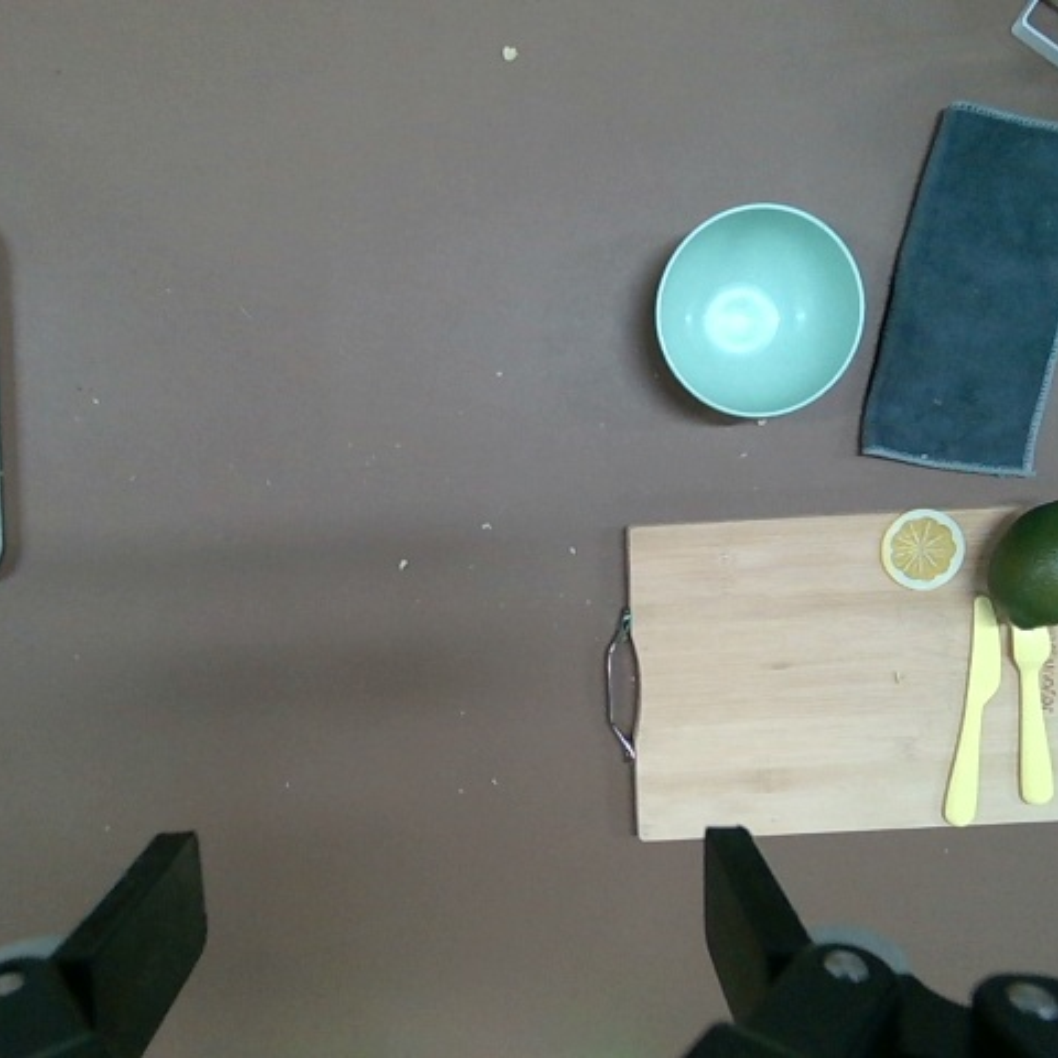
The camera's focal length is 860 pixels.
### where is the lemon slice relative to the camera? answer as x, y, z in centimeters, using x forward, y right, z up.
(59.8, 29.2, -1.2)

